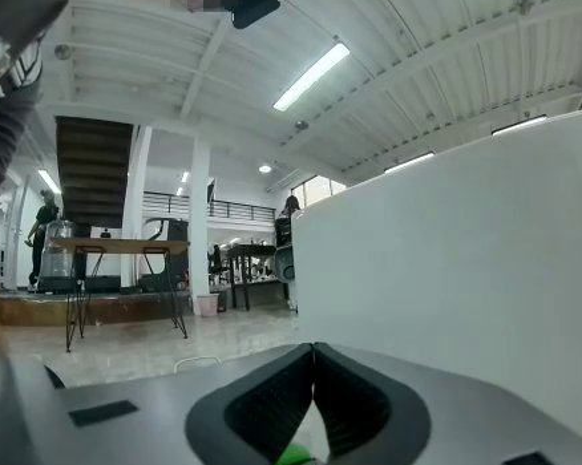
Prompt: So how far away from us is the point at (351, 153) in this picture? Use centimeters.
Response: Roughly 431.9 centimeters

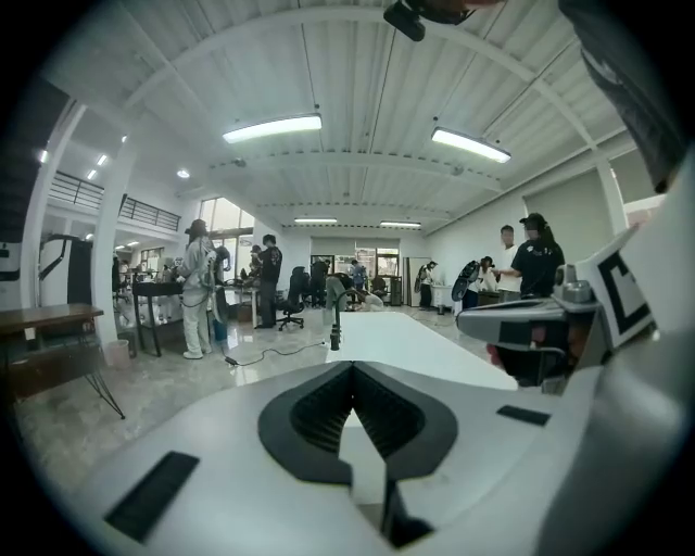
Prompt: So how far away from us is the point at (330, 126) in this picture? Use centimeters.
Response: Roughly 171.3 centimeters

